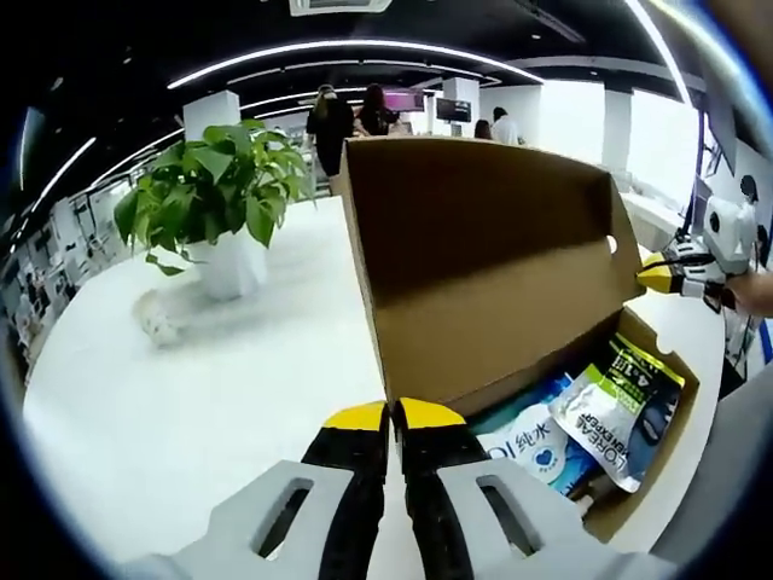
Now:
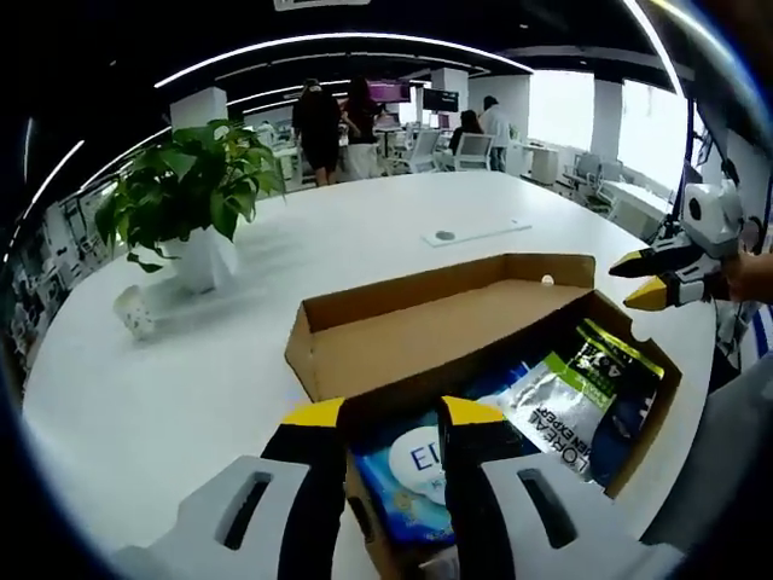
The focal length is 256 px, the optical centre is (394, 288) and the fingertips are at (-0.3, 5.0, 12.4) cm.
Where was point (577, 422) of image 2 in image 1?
[615, 425]
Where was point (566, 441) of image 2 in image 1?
[607, 442]
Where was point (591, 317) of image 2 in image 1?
[621, 332]
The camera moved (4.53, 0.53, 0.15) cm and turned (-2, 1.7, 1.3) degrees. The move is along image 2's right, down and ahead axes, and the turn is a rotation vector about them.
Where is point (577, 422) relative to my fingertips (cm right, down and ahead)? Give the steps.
Same point in image 1: (615, 425)
Lens distortion: too large to triangulate
Depth by eye ≈ 13.4 cm
Right of the camera ≈ 13.6 cm
Down from the camera ≈ 10.0 cm
From the fingertips = (right, down, depth) - fingertips = (13.6, 10.0, 13.4) - (-0.3, 5.0, 12.4) = (13.9, 5.0, 1.0) cm
If I closed now, would that point be between the fingertips? no
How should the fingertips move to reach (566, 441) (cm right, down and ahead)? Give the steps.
Same point in image 1: (607, 442)
Lens distortion: too large to triangulate
Depth by eye ≈ 12.5 cm
Right of the camera ≈ 12.1 cm
Down from the camera ≈ 10.8 cm
From the fingertips = (right, down, depth) - fingertips = (12.1, 10.8, 12.5) - (-0.3, 5.0, 12.4) = (12.4, 5.8, 0.1) cm
If I closed now, would that point be between the fingertips? no
